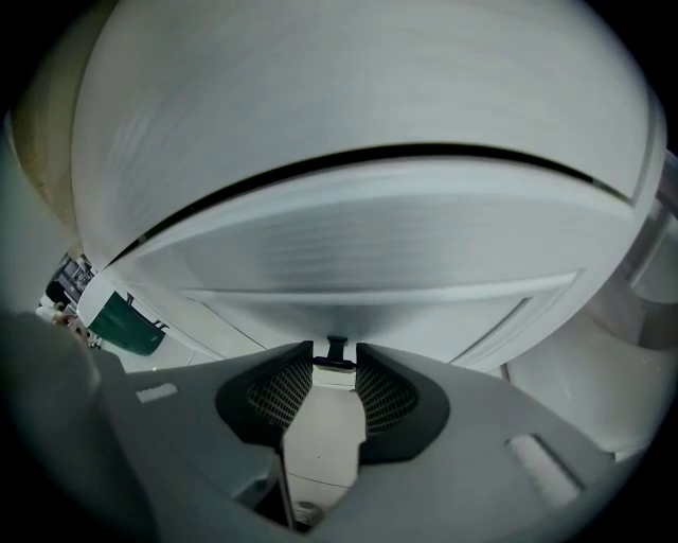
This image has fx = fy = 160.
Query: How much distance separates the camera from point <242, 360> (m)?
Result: I'd say 0.068 m.
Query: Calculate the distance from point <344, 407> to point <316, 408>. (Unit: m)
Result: About 0.104 m.
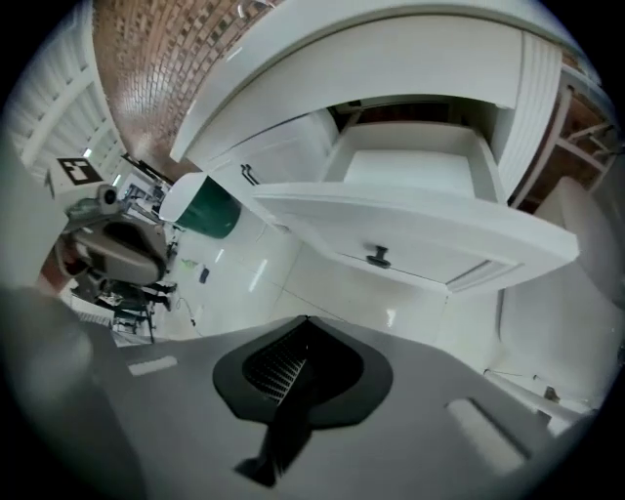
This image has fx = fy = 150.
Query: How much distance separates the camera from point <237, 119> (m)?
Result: I'd say 0.253 m.
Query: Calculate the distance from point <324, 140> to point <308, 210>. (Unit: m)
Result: About 0.193 m.
